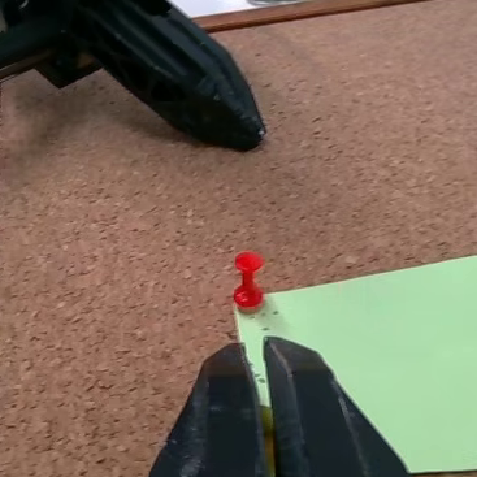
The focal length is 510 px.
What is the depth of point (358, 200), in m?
0.16
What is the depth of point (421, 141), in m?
0.18
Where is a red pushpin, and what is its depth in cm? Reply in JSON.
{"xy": [248, 261], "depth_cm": 12.3}
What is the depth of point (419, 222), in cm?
15.0
